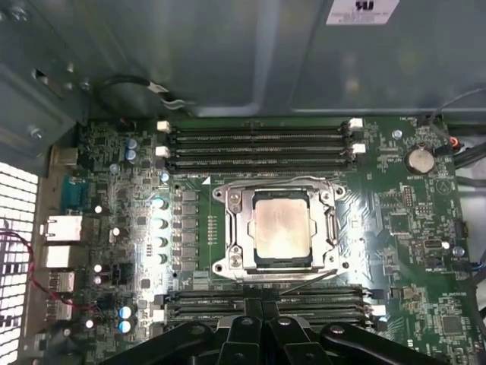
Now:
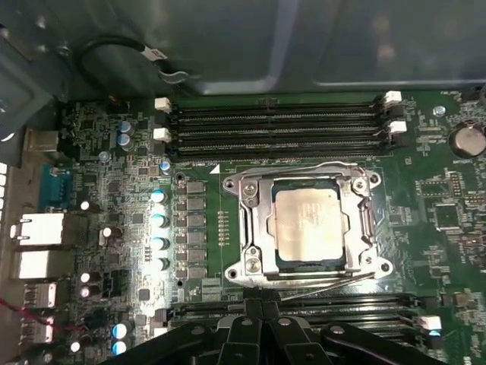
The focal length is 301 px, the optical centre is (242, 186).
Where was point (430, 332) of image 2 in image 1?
[379, 318]
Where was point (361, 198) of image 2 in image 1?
[327, 207]
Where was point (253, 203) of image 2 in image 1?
[237, 210]
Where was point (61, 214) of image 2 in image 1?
[80, 216]
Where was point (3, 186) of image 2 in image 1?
[35, 194]
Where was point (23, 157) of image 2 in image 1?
[50, 170]
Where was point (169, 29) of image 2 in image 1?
[170, 71]
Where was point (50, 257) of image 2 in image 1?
[71, 251]
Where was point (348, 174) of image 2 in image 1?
[317, 187]
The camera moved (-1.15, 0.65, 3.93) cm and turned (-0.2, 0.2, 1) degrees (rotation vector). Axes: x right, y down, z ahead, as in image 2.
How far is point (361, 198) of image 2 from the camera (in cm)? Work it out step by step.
In image 1: (327, 207)
Lens distortion: small
Without the rotation = (327, 207) rotated by (0.2, -0.2, -1) degrees = (326, 204)
Shift in x = 326 - 361 = -35 px
Pixels from centre = 326 - 242 = 84 px
Depth = (focal length * move right - pixels from centre * move ahead) / shift = (301 * (-1.15) - 84 * 3.93) / (-35) = (-346.15 - 330.12) / (-35) = -676.27 / (-35) = 19.3 cm
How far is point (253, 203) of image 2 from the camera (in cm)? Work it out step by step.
In image 1: (237, 210)
Lens distortion: small
Without the rotation = (237, 210) rotated by (0.2, -0.2, -1) degrees = (236, 209)
Shift in x = 236 - 253 = -17 px
Pixels from centre = 236 - 242 = -6 px
Depth = (focal length * move right - pixels from centre * move ahead) / shift = (301 * (-1.15) - (-6) * 3.93) / (-17) = (-346.15 - (-23.58)) / (-17) = -322.57 / (-17) = 19.0 cm
